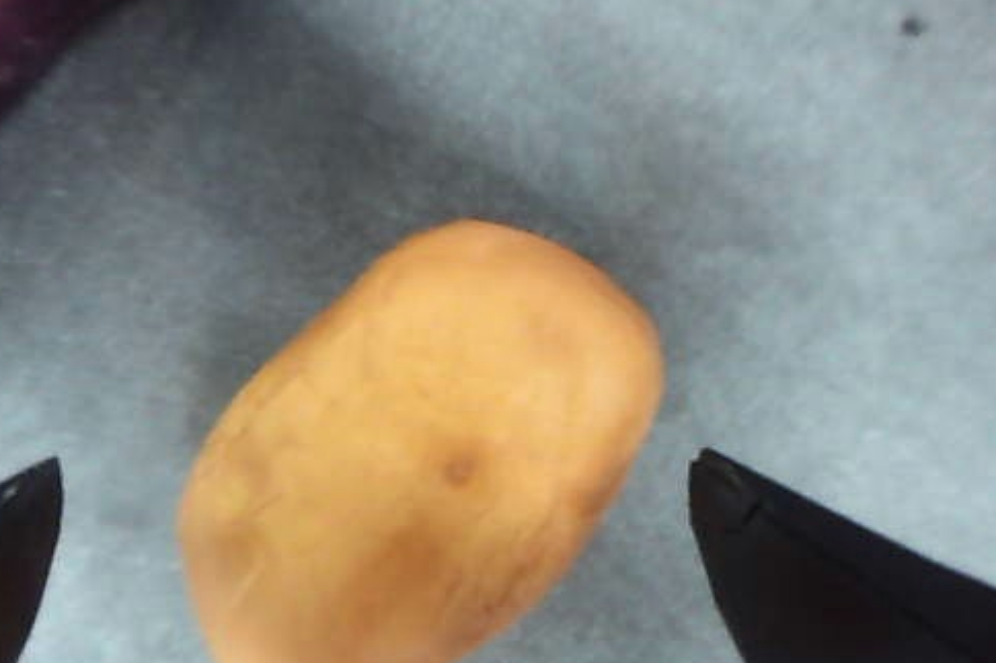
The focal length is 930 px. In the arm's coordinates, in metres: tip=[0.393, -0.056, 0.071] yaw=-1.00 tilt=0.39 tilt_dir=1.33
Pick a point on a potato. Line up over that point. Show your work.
Potato: at (426, 464)
Going straight down, the gripper lands at: (378, 485)
Offset right in the picture ~ 0.007 m
Offset up in the picture ~ 0.003 m
Picture right, in the arm's axes = (cos(yaw), sin(yaw)) = (cos(-1.00), sin(-1.00)) = (0.540, -0.841)
Picture up, in the arm's axes = (-sin(yaw), cos(yaw)) = (0.841, 0.540)
Move = offset right * picture right + offset up * picture up = 0.007 * (0.540, -0.841) + 0.003 * (0.841, 0.540) = (0.006, -0.004) m
Goal = tip + move = (0.393, -0.056) + (0.006, -0.004) = (0.399, -0.060) m
Distance to move = sqrt(0.006**2 + (-0.004)**2) = 0.007 m
Lined up before moving (within 0.02 m)? 0.007 < 0.02, so yes
